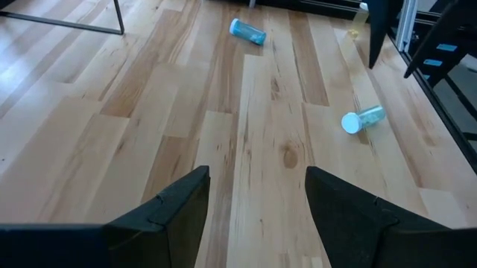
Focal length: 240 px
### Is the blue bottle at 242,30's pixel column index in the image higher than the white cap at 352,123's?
no

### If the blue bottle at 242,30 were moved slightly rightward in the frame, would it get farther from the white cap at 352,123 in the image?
no

